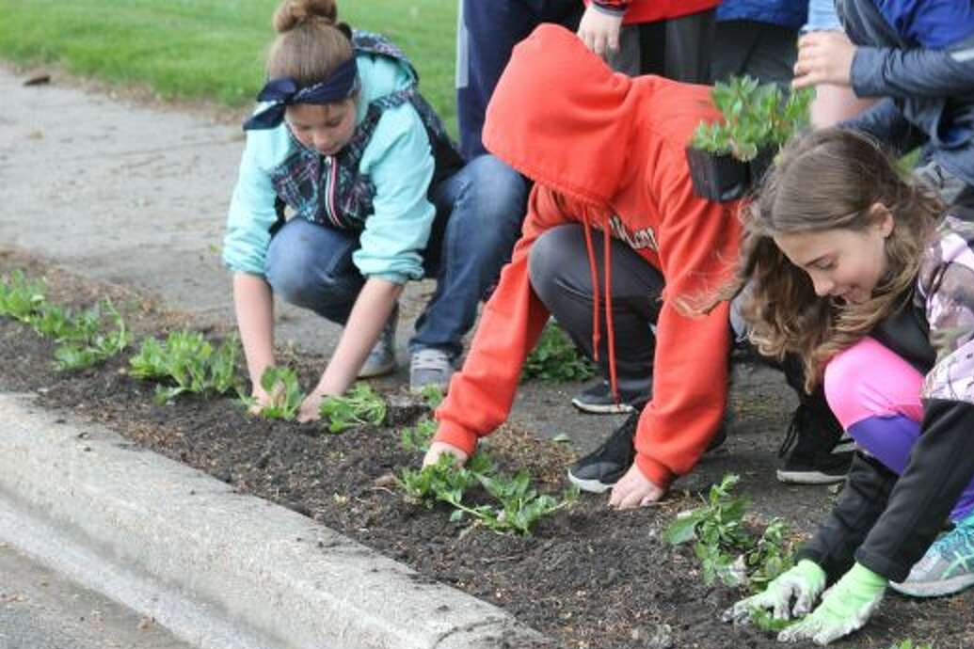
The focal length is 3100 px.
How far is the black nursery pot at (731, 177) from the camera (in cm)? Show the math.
Endpoints: (686, 156), (775, 154)
Actual size ≈ 18.4 cm
Size in the image = √((775 − 686)² + (156 − 154)²) = 89 px
Distance = focal length × actual size ÷ size in the image = 3100 × 18.4 ÷ 89 = 640.9 cm
